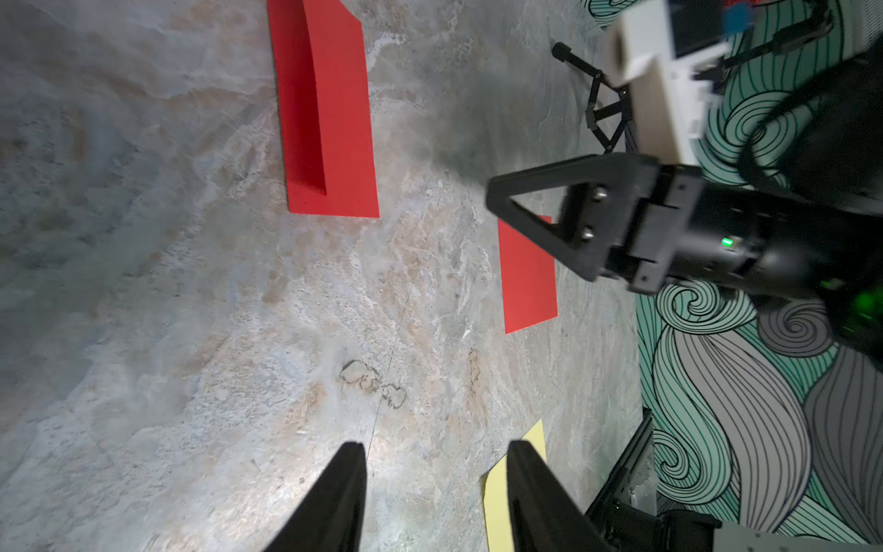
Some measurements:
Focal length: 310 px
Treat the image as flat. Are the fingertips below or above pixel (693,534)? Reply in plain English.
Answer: The fingertips appear above pixel (693,534) in the image.
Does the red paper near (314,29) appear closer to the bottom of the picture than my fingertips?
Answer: No.
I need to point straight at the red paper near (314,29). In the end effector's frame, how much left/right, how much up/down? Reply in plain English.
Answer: In the gripper's own frame, pointing the fingers straight at the red paper near (314,29) calls for a shift of 7.4 cm to the left and 13.1 cm up.
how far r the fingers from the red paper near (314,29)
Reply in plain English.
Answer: From the fingertips, the distance to the red paper near (314,29) comes to 22.7 cm.
